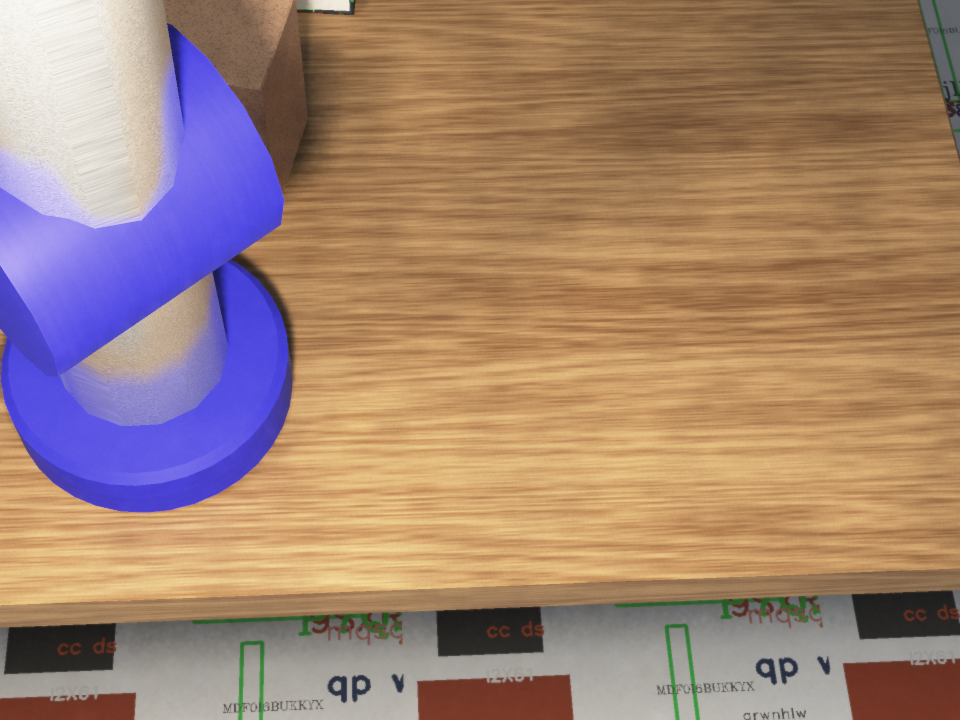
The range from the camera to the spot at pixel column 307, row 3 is 832 millimeters.
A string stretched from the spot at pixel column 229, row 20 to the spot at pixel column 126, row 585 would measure 259 millimeters.
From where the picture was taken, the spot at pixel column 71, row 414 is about 668 millimeters away.
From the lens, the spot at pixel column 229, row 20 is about 711 millimeters away.
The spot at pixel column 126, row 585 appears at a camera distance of 667 millimeters.
